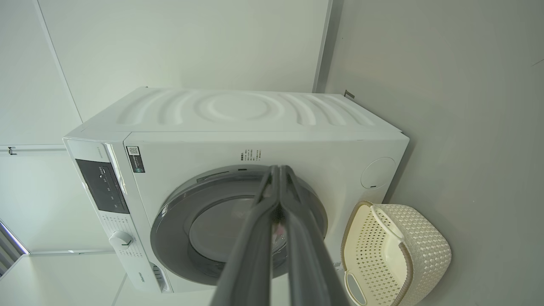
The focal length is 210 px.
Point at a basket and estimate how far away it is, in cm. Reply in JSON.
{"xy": [429, 238], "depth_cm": 46.4}
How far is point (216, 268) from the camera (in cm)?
67.4
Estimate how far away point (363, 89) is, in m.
0.799
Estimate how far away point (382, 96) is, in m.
0.687
